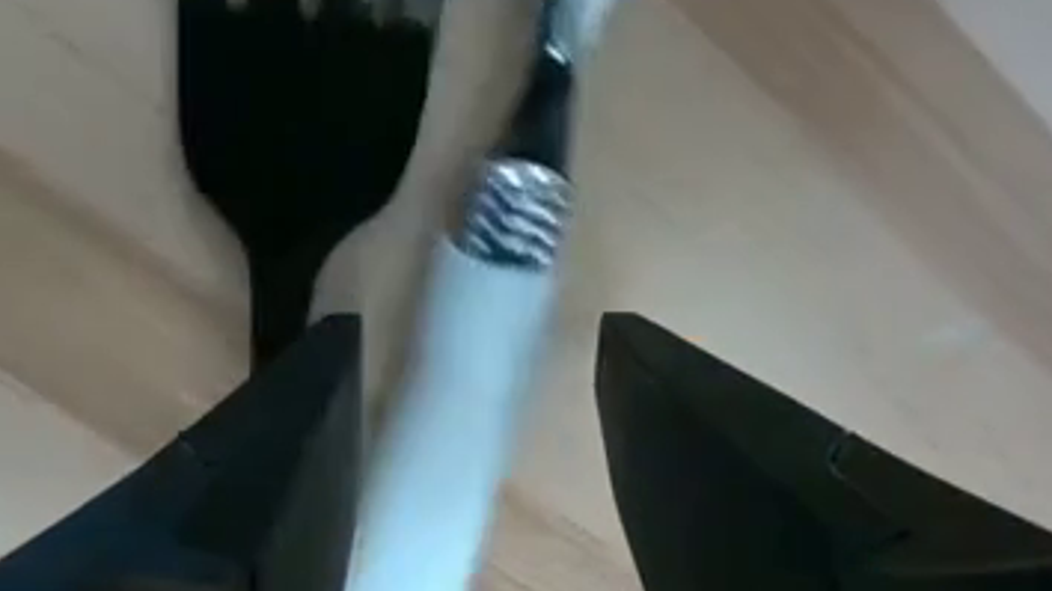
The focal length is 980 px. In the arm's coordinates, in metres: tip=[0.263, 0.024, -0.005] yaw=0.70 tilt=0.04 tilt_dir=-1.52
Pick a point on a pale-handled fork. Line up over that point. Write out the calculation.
Pale-handled fork: at (476, 354)
Spot straight below the gripper: (506, 364)
Offset right in the image ≈ -0.003 m
Offset up in the image ≈ 0.001 m
Image right, in the arm's axes = (cos(yaw), sin(yaw)) = (cos(0.70), sin(0.70)) = (0.765, 0.644)
Image up, in the arm's axes = (-sin(yaw), cos(yaw)) = (-0.644, 0.765)
Move = offset right × image right + offset up × image up = -0.003 × (0.765, 0.644) + 0.001 × (-0.644, 0.765) = (-0.003, -0.001) m
New position = tip + move = (0.263, 0.024) + (-0.003, -0.001) = (0.260, 0.023) m
Distance to move = √((-0.003)² + (-0.001)²) = 0.003 m
Lined up before the move (within 0.02 m)? 0.003 < 0.02, so yes
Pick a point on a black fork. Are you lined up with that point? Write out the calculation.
Black fork: at (298, 117)
Spot straight below the gripper: (506, 364)
Offset right in the image ≈ -0.022 m
Offset up in the image ≈ 0.028 m
Image right, in the arm's axes = (cos(yaw), sin(yaw)) = (cos(0.70), sin(0.70)) = (0.765, 0.644)
Image up, in the arm's axes = (-sin(yaw), cos(yaw)) = (-0.644, 0.765)
Move = offset right × image right + offset up × image up = -0.022 × (0.765, 0.644) + 0.028 × (-0.644, 0.765) = (-0.035, 0.007) m
New position = tip + move = (0.263, 0.024) + (-0.035, 0.007) = (0.228, 0.031) m
Distance to move = √((-0.035)² + 0.007²) = 0.036 m
Lined up (within 0.02 m)? 0.036 ≥ 0.02, so no
